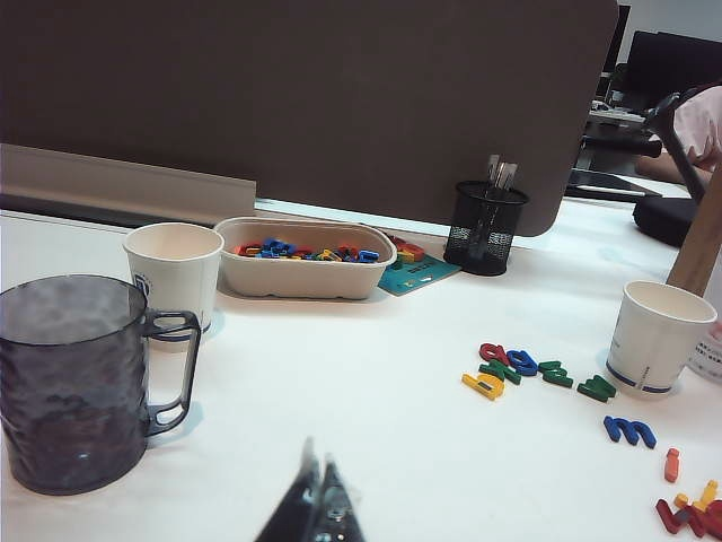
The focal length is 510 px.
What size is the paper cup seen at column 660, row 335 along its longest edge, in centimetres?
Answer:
10.1 centimetres
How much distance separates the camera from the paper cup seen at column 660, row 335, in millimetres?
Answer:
413 millimetres
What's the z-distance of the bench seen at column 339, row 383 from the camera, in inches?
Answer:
15.9 inches
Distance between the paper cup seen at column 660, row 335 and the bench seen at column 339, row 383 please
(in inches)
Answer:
10.2 inches
